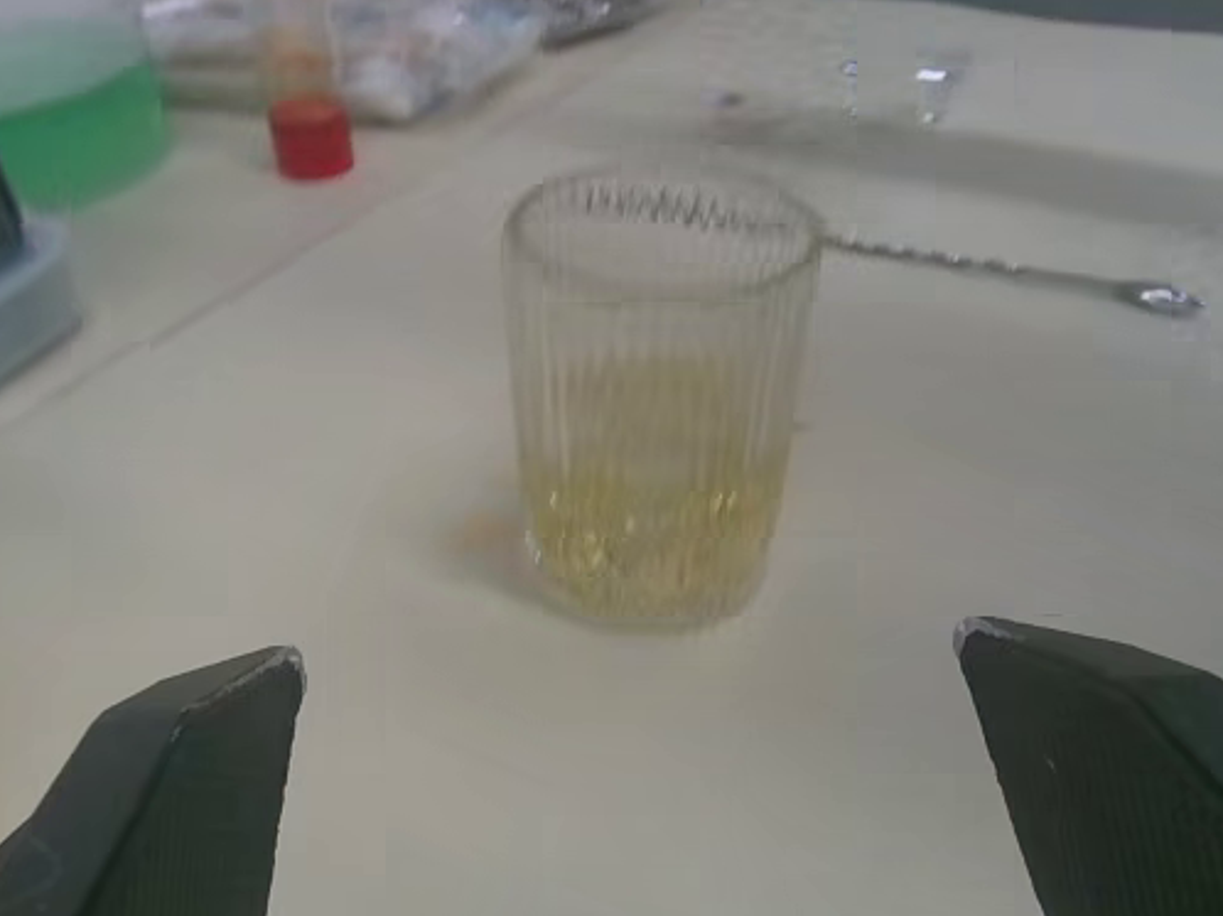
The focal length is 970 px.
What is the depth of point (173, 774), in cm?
6.9
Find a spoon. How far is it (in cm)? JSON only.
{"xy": [1167, 300], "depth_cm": 33.7}
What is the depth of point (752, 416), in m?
0.216
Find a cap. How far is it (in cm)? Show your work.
Pixel: (310, 128)
Opposite edges: (273, 142), (349, 134)
Apparent size = sqrt((349 - 273)^2 + (142 - 134)^2) = 76 px
True size ≈ 3.5 cm
Distance from the camera = focal length * true size / apparent size = 970 * 3.5 / 76 = 44.7 cm
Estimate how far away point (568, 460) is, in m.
0.220
